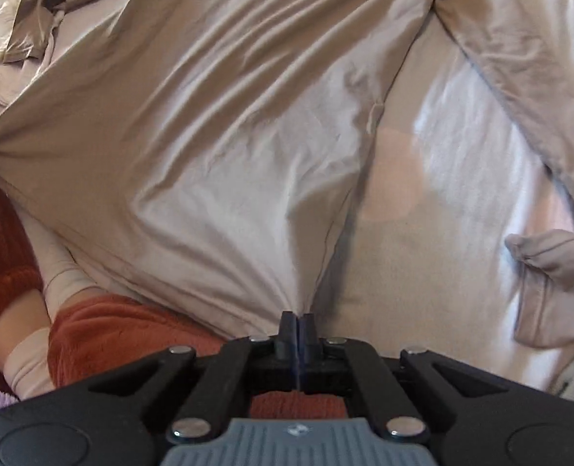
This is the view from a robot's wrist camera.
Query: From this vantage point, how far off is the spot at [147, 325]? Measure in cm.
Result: 23.1 cm.
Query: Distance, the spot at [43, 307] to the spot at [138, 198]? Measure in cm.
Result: 15.0 cm.
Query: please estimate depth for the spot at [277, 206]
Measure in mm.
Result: 259 mm.
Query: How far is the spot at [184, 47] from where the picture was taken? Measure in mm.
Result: 322 mm.
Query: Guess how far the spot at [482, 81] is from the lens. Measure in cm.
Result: 24.3 cm.
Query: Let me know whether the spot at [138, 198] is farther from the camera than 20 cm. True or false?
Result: True.
